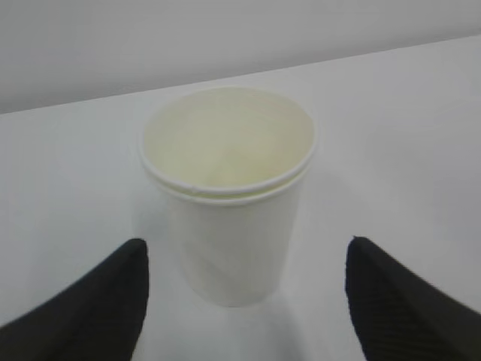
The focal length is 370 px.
<question>For a straight-on approach to the paper cup at (230, 196), what lateral and vertical repositioning does the gripper need first? No need to be exact.</question>
<answer>left: 0.01m, up: 0.03m</answer>
